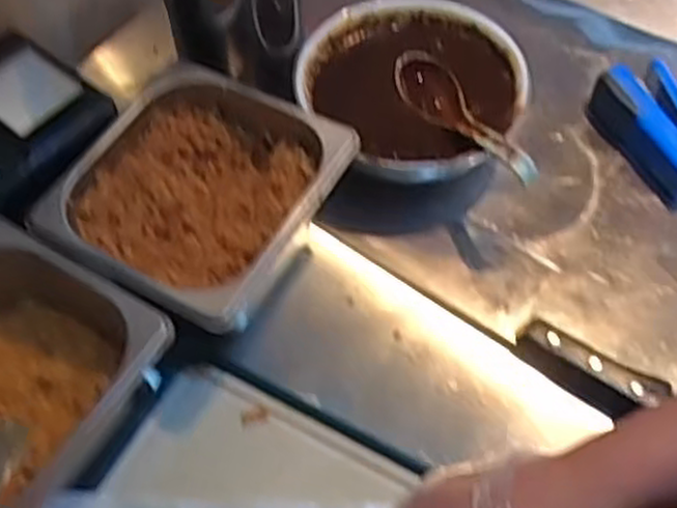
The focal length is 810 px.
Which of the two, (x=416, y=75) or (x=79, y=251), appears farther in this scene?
(x=416, y=75)

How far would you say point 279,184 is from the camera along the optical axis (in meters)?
0.57

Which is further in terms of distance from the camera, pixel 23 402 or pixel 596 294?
pixel 596 294

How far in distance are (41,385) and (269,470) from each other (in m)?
0.16

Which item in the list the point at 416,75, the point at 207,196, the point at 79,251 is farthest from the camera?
the point at 416,75

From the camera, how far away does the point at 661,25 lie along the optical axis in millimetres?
760

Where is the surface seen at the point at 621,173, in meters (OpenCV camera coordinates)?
(0.228, -0.065, 0.667)

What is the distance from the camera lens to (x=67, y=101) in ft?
1.90

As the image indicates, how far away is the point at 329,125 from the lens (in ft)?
1.84

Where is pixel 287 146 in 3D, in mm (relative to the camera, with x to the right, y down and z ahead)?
(-37, -77, 583)

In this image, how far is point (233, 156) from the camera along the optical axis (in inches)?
23.98

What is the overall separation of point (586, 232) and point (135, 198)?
0.34 meters

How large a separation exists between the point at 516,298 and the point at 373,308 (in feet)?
0.34

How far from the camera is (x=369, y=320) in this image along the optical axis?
1.948ft

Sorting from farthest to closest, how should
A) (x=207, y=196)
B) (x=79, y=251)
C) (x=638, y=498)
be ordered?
(x=207, y=196) > (x=79, y=251) > (x=638, y=498)

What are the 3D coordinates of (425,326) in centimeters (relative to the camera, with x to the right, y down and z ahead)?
(6.2, 5.1, 57.9)

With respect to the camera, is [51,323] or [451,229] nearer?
[51,323]

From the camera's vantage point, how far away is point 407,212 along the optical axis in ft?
2.07

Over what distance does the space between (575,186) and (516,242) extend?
0.251 feet

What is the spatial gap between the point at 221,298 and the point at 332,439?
120mm

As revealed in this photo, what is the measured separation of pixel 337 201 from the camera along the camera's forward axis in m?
0.62

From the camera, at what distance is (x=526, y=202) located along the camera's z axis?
0.64m

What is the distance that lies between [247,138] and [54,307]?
0.612 feet
